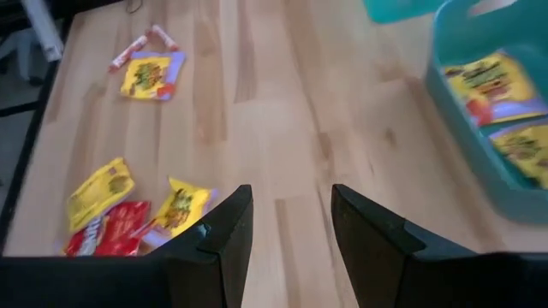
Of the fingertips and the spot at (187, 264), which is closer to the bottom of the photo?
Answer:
The spot at (187, 264) is nearer the bottom of the photo than the fingertips.
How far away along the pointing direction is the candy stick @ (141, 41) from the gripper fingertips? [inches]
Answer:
13.9 in more.
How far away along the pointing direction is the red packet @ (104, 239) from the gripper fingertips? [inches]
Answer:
4.9 in more.
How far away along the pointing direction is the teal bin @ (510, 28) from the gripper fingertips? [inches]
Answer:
8.0 in more.
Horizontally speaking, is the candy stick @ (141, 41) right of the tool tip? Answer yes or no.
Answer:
no
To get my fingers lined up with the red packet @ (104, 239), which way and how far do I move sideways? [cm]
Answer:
Looks like 17.3 cm to the left.
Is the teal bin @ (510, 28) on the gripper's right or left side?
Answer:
Looks like right.
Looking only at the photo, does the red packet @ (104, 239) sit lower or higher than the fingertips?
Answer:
In the photo, the red packet @ (104, 239) appears lower than the fingertips.
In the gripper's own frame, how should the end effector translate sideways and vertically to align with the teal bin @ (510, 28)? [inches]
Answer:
Move 8.8 in to the right and 2.9 in up.
